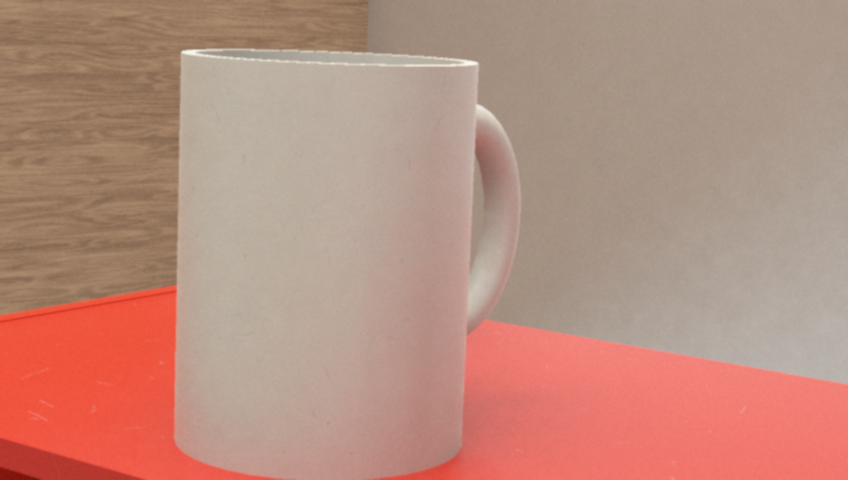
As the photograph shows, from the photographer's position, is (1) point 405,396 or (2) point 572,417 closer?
(1) point 405,396

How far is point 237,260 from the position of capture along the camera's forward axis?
0.358 meters

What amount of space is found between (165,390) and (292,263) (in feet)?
0.321

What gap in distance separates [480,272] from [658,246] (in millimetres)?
3120

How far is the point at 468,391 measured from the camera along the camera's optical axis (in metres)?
0.448

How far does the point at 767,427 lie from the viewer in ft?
1.386

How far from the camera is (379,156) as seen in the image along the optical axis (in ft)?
1.156

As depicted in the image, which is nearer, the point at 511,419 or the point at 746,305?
the point at 511,419

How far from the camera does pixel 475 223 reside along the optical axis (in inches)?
154.15

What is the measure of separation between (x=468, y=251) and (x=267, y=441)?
0.215 ft

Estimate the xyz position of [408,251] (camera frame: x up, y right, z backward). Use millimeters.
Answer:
(-3, -3, -359)

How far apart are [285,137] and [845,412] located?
0.185 metres

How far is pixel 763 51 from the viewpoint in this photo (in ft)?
10.761

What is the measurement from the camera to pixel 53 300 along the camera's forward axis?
3.622m

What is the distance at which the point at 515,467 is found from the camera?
377mm

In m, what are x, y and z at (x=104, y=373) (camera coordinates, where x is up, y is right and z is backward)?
(-0.037, -0.089, -0.452)

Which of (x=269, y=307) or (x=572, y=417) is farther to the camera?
(x=572, y=417)
